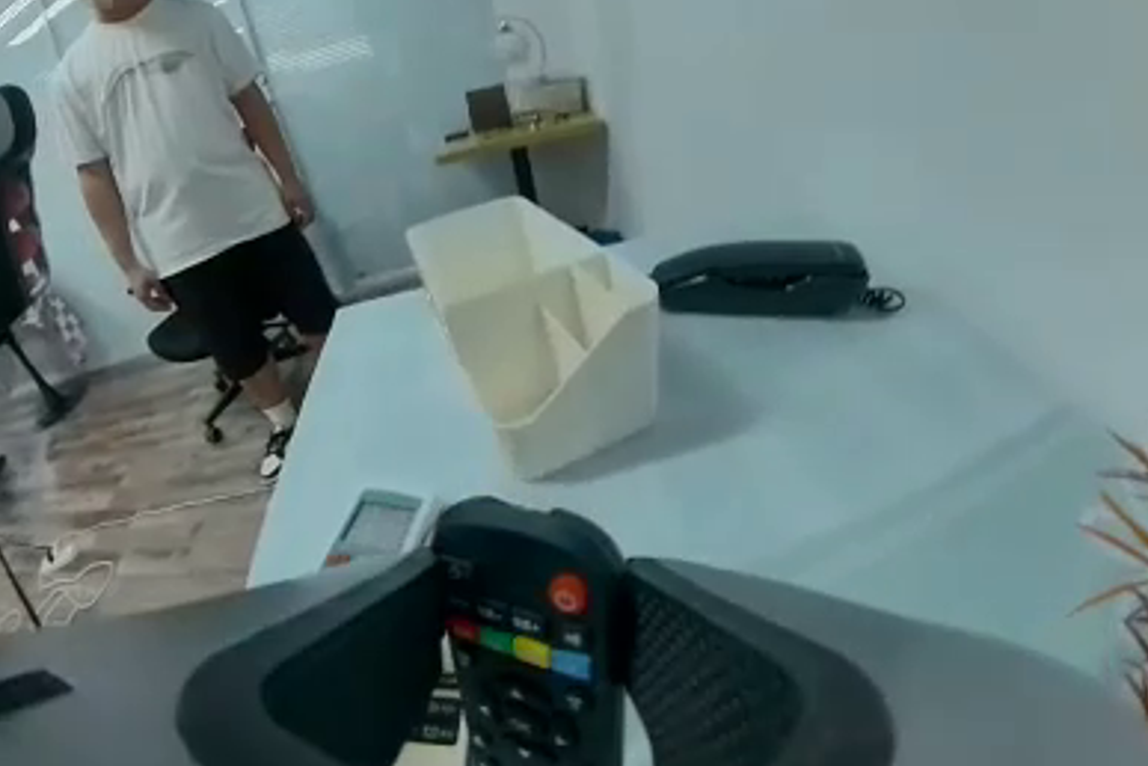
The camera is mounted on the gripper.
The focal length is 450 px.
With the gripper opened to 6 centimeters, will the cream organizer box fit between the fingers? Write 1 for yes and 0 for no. 0
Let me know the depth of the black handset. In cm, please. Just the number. 36.2
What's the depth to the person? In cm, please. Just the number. 85.1
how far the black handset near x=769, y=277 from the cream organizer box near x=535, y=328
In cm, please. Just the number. 21.5
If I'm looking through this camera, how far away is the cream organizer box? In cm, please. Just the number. 30.9
